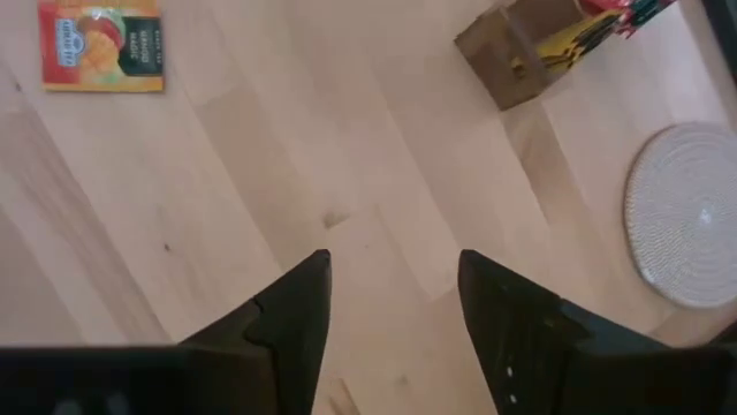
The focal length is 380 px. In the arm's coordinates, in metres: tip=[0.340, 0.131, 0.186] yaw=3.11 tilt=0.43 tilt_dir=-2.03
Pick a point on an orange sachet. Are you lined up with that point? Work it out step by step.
Orange sachet: pixel (100, 35)
Where the gripper would land: (333, 236)
Offset right in the image: about -0.169 m
Offset up in the image: about 0.144 m
Image right, in the arm's axes = (cos(yaw), sin(yaw)) = (cos(3.11), sin(3.11)) = (-1.000, 0.032)
Image up, in the arm's axes = (-sin(yaw), cos(yaw)) = (-0.032, -1.000)
Move = offset right * image right + offset up * image up = -0.169 * (-1.000, 0.032) + 0.144 * (-0.032, -1.000) = (0.164, -0.149) m
New position = tip + move = (0.340, 0.131) + (0.164, -0.149) = (0.504, -0.018) m
Distance to move = sqrt(0.164^2 + (-0.149)^2) = 0.222 m
Lined up (within 0.02 m)? 0.222 >= 0.02, so no
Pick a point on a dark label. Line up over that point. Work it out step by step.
Dark label: pixel (142, 53)
Where the gripper would land: (333, 236)
Offset right in the image: about -0.142 m
Offset up in the image: about 0.134 m
Image right, in the arm's axes = (cos(yaw), sin(yaw)) = (cos(3.11), sin(3.11)) = (-1.000, 0.032)
Image up, in the arm's axes = (-sin(yaw), cos(yaw)) = (-0.032, -1.000)
Move = offset right * image right + offset up * image up = -0.142 * (-1.000, 0.032) + 0.134 * (-0.032, -1.000) = (0.138, -0.139) m
New position = tip + move = (0.340, 0.131) + (0.138, -0.139) = (0.478, -0.008) m
Distance to move = sqrt(0.138^2 + (-0.139)^2) = 0.196 m
Lined up to begin with (within 0.02 m)? 0.196 >= 0.02, so no
